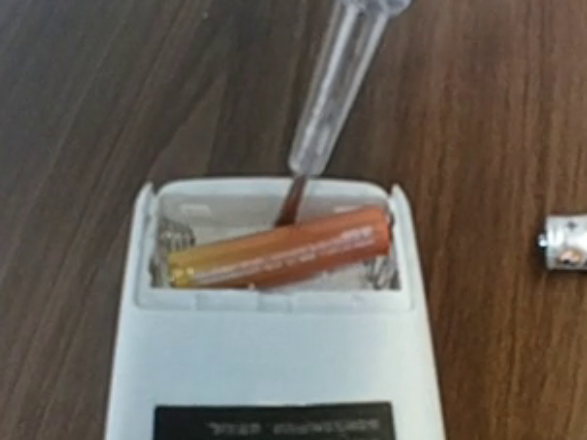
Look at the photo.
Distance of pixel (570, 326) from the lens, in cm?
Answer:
Around 11.4 cm
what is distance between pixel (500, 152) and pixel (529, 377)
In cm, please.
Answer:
Around 4.9 cm
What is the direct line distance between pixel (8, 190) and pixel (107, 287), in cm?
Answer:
Around 6.6 cm
